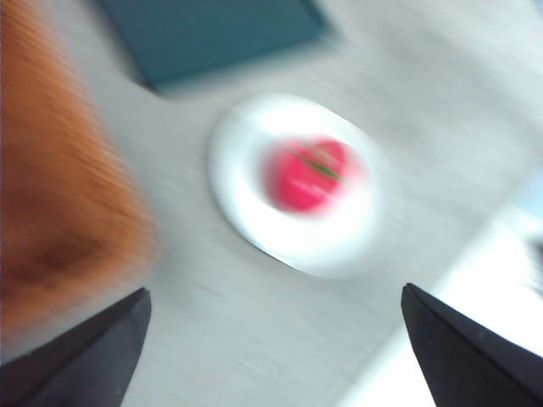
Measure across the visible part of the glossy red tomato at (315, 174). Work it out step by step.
Physical size: about 7.4 cm
Edge pixels: (269, 174), (344, 174)
Size in pixels = 344 - 269 = 75 px
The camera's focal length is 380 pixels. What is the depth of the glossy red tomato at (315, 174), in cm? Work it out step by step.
Distance from the camera = focal length * physical size / size in pixels = 380 * 7.4 / 75 = 37.5 cm
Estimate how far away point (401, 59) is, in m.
0.549
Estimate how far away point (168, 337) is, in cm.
29.6
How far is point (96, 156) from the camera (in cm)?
25.8
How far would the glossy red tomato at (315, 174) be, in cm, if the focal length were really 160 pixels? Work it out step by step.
Distance from the camera = focal length * physical size / size in pixels = 160 * 7.4 / 75 = 15.8 cm
